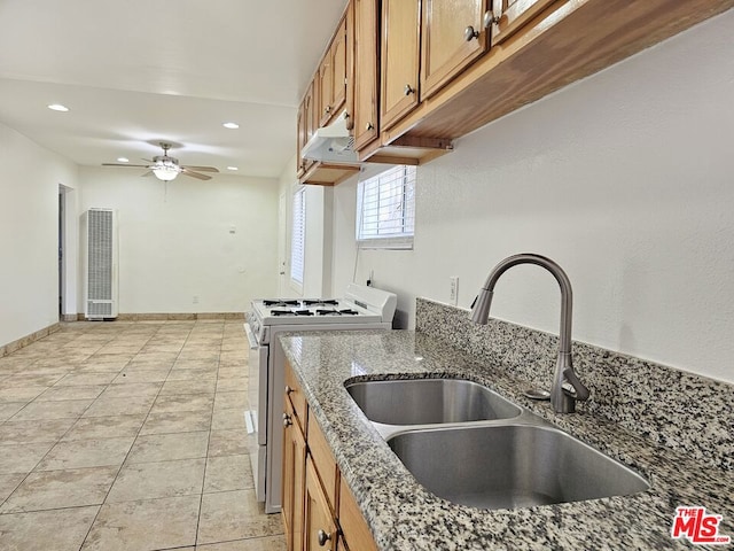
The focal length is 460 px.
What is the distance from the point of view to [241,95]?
3424 millimetres

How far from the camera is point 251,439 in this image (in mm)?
2451

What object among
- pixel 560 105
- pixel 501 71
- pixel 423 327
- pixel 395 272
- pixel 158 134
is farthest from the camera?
pixel 158 134

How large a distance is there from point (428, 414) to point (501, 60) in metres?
1.03

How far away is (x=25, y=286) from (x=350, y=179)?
444 centimetres

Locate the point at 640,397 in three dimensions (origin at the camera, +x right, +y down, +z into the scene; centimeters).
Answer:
(60, 27, 99)

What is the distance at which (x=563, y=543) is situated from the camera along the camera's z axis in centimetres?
61

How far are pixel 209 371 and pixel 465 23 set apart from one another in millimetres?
4276

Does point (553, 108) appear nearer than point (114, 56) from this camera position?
Yes

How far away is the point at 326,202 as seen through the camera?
3891mm

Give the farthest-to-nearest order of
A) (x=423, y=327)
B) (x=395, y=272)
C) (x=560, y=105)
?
1. (x=395, y=272)
2. (x=423, y=327)
3. (x=560, y=105)

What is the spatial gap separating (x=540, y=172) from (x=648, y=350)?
2.00 ft

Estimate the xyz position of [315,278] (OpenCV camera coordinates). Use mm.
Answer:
(-475, 27, 4234)

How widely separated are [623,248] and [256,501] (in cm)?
206

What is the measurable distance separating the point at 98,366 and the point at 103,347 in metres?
0.99

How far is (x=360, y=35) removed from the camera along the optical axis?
1.91 m

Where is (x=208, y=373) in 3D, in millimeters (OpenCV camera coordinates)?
(-1583, 977, 4539)

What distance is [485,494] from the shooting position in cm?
111

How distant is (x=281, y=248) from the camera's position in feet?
23.8

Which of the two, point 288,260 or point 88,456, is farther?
point 288,260

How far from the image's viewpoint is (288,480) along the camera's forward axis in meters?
1.79

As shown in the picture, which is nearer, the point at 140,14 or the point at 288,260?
the point at 140,14

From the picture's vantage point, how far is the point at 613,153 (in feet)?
3.66
